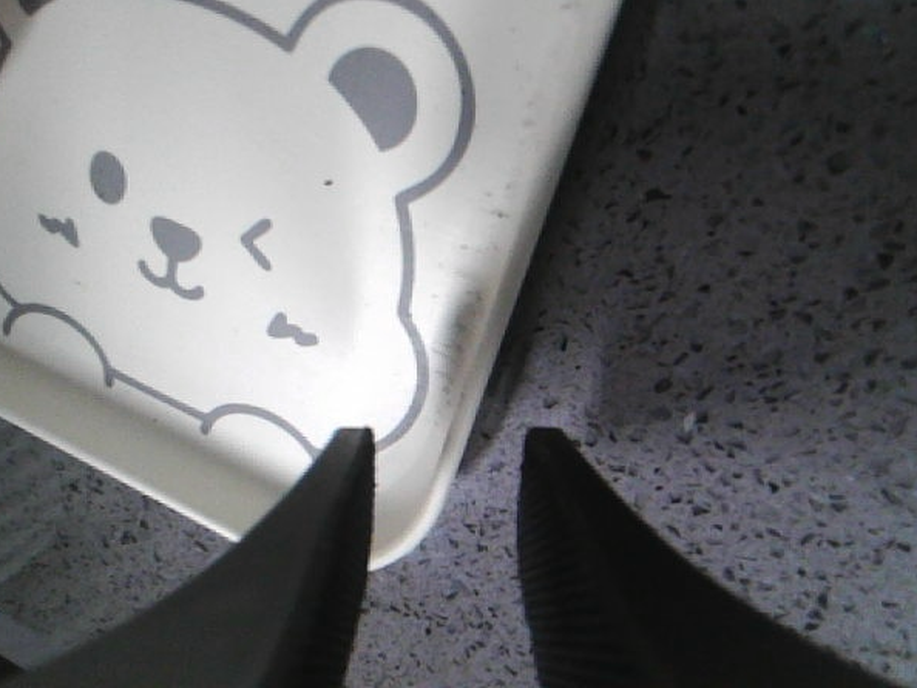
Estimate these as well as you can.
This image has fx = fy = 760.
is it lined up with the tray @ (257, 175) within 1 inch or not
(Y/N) N
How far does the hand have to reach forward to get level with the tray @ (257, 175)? Around 1.5 inches
